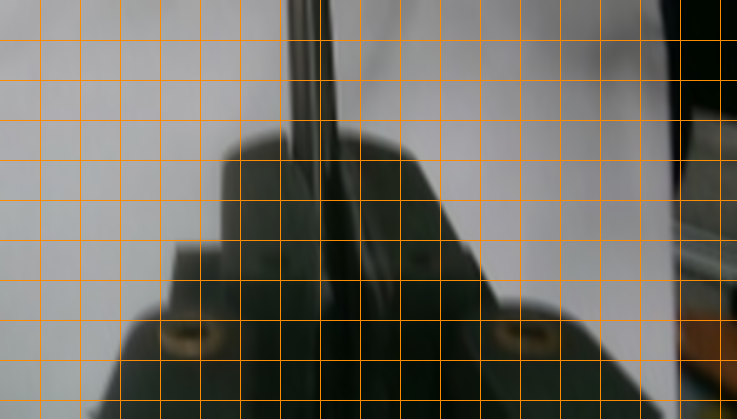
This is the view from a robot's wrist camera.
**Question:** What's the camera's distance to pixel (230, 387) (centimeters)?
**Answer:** 6.4 cm.

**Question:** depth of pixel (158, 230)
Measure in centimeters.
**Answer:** 24.7 cm.

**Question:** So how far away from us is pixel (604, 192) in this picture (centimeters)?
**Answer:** 32.3 cm.

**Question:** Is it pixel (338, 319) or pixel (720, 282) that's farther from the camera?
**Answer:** Pixel (720, 282).

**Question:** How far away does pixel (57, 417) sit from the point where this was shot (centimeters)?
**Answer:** 19.4 cm.

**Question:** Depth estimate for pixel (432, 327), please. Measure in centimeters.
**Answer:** 7.8 cm.

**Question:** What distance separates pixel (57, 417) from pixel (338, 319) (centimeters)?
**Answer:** 13.6 cm.

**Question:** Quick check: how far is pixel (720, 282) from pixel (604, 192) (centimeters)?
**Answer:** 111.8 cm.

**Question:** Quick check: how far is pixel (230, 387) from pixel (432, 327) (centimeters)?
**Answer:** 2.2 cm.

